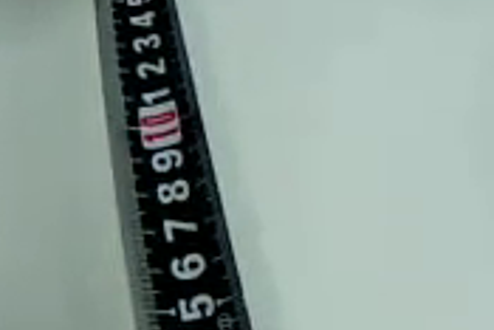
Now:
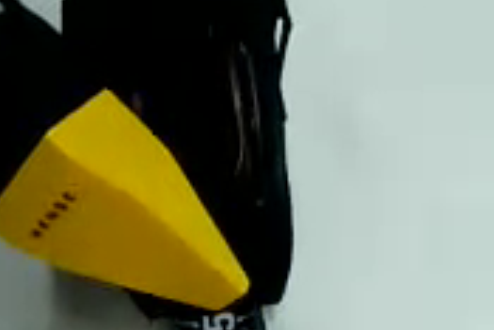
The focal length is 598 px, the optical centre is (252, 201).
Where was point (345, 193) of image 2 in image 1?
out of view
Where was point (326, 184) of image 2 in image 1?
out of view
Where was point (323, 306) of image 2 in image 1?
out of view
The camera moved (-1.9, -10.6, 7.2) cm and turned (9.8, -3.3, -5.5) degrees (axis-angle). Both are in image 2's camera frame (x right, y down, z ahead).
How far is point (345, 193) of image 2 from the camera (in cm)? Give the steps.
Match in image 1: out of view, so can't triangulate
Depth by eye ≈ 18.1 cm
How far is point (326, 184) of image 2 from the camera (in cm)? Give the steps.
Match in image 1: out of view, so can't triangulate
Depth by eye ≈ 18.3 cm
